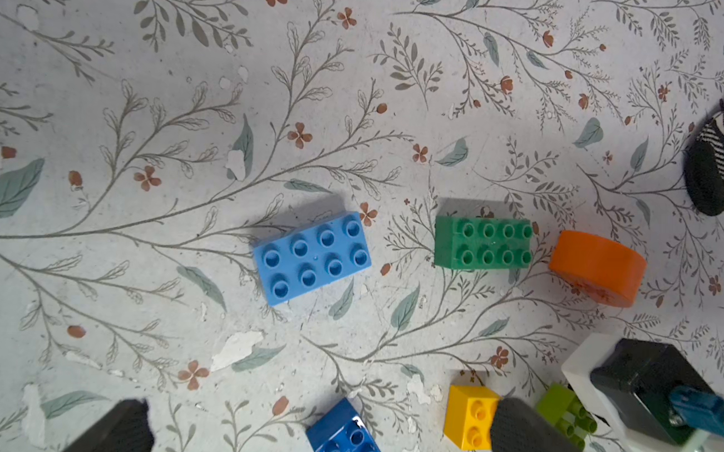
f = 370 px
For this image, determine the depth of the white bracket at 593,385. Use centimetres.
20.2

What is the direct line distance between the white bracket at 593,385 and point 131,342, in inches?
9.4

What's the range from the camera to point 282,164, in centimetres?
21.7

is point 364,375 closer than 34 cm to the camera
yes

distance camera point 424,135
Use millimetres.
252

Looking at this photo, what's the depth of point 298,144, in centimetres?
22.0

